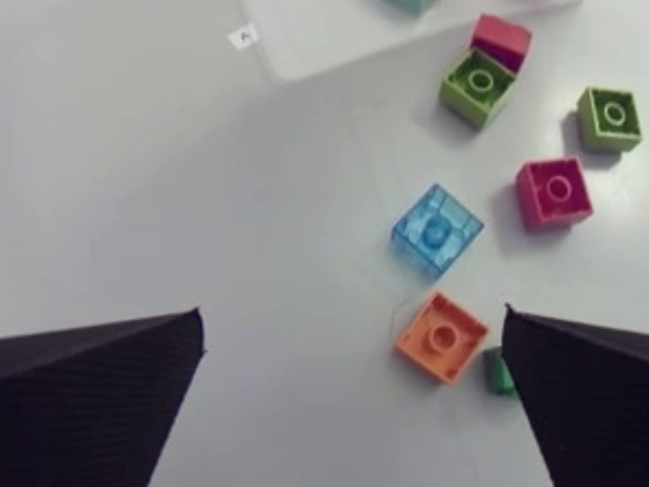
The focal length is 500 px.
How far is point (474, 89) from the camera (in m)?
0.26
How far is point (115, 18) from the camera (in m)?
0.31
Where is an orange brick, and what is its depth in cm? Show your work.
Pixel: (441, 336)
Edges: (411, 318), (469, 359)
Size in the image = √((469 − 411)² + (359 − 318)²) = 71 px
Physical size ≈ 3.3 cm
Depth = focal length × physical size / size in the image = 500 × 3.3 / 71 = 23.2 cm
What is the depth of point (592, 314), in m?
0.23
